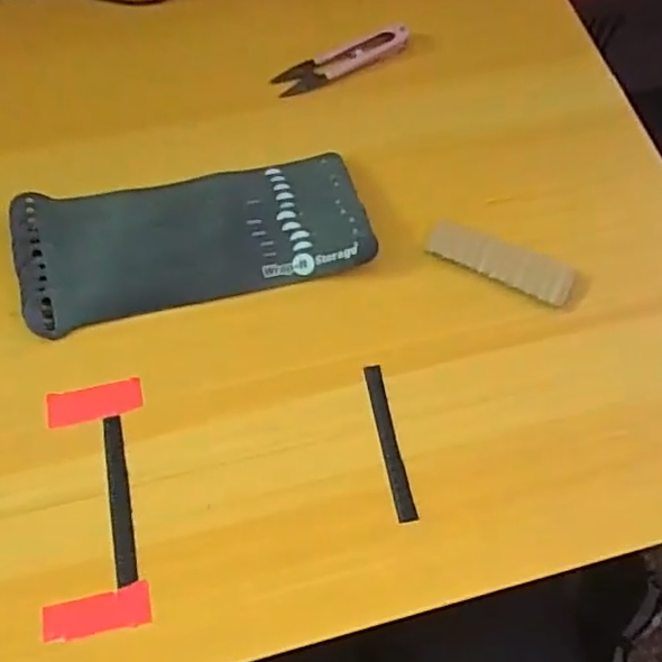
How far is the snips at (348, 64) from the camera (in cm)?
45.6
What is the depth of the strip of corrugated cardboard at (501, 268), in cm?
39.3
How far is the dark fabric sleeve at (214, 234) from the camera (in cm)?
39.3
